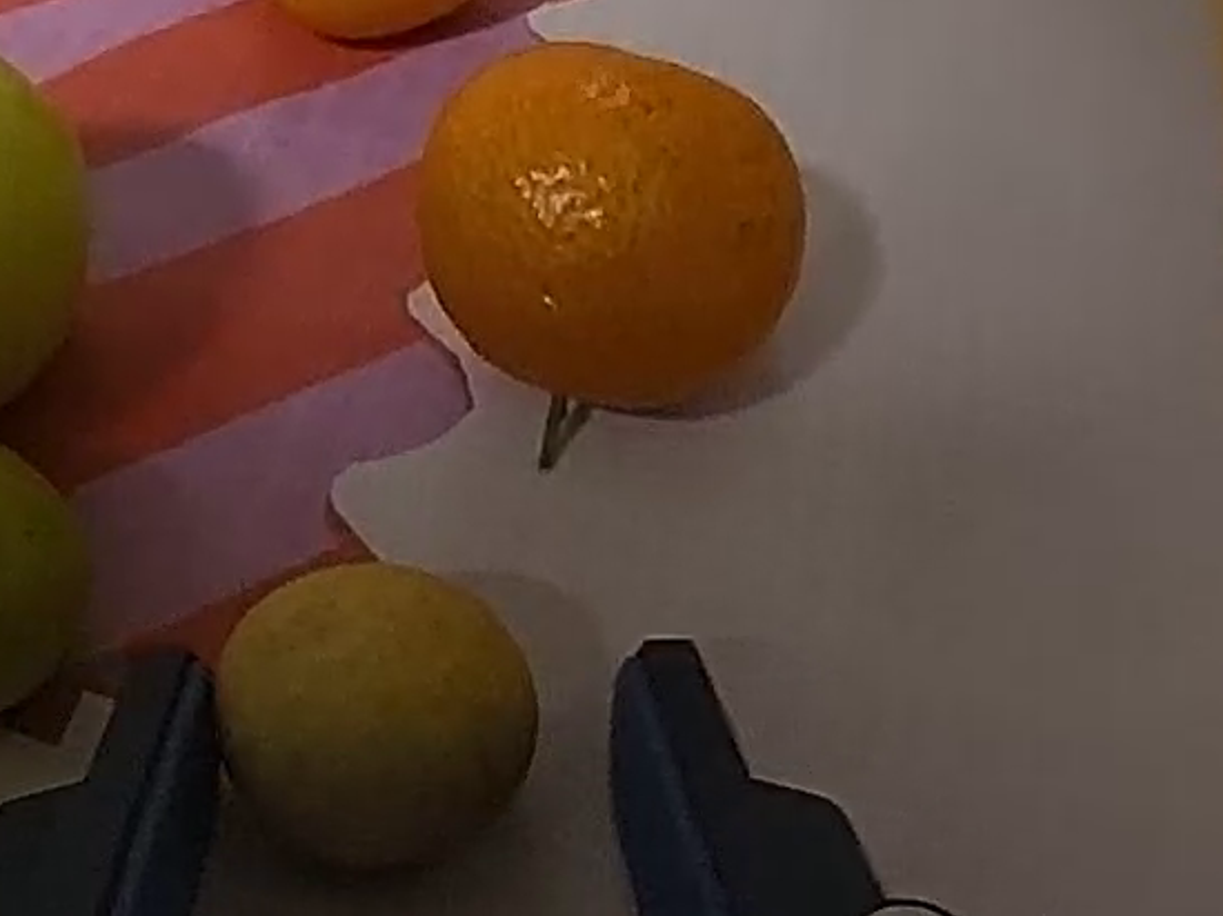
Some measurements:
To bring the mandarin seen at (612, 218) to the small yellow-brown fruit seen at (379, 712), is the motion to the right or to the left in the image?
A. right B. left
B
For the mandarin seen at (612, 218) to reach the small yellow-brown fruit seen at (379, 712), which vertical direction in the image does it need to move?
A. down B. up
A
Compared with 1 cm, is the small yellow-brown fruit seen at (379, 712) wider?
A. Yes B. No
A
